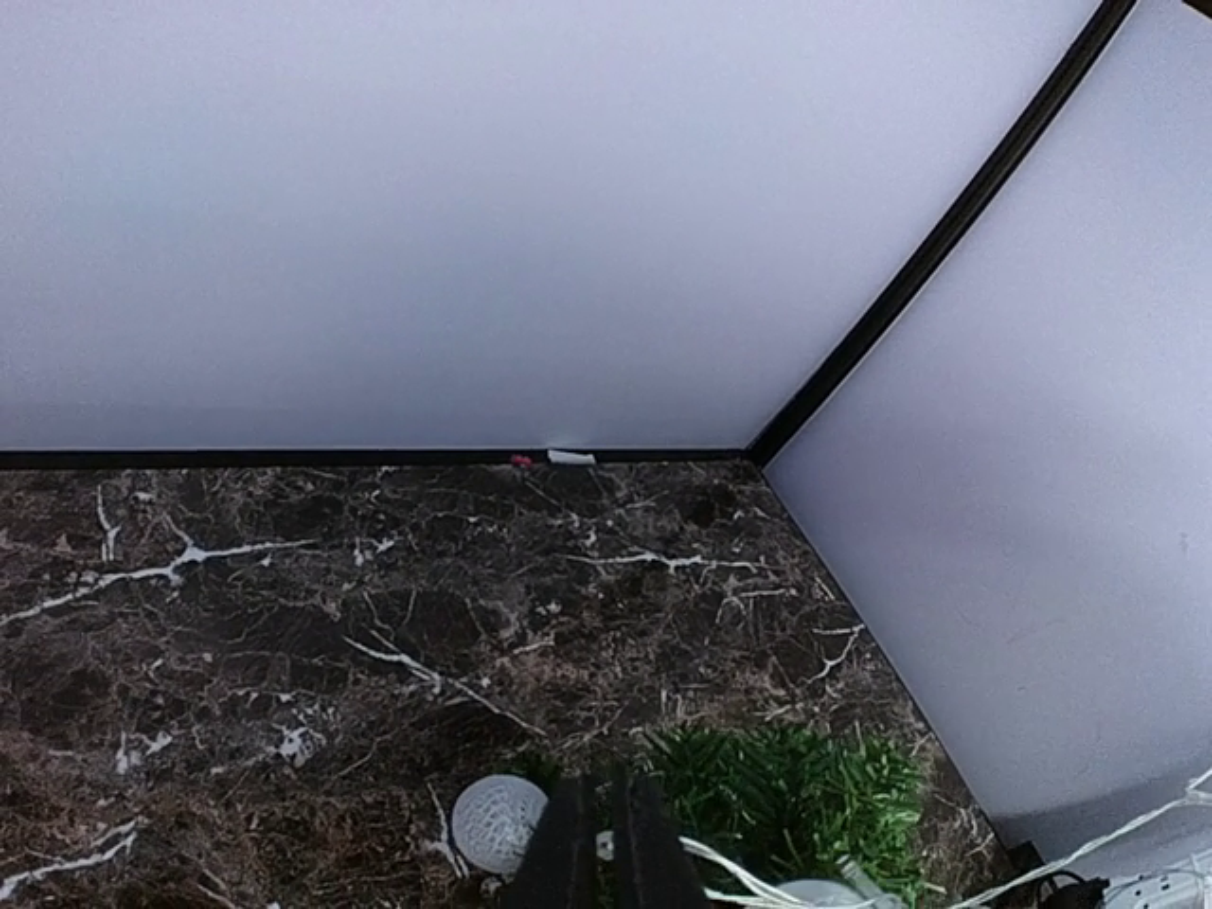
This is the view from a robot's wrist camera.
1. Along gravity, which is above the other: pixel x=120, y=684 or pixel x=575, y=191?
Pixel x=575, y=191.
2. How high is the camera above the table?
~430 millimetres.
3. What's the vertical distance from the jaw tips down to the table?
~342 millimetres.
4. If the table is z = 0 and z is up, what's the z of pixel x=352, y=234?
~208 millimetres.
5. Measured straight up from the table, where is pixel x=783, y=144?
~401 millimetres.
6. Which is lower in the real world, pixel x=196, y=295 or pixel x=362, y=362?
Pixel x=362, y=362.
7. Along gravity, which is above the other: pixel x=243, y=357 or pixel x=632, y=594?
Pixel x=243, y=357.
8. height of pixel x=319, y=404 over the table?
~38 millimetres.
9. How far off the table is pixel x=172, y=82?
~298 millimetres.
